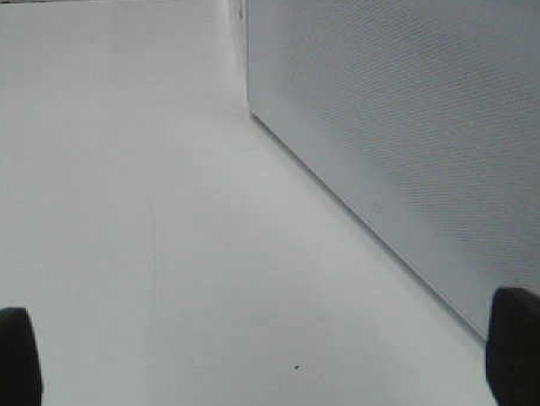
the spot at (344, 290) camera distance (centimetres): 42
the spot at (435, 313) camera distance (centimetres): 41
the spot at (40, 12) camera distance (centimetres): 66
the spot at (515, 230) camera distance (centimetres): 32
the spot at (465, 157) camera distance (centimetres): 33
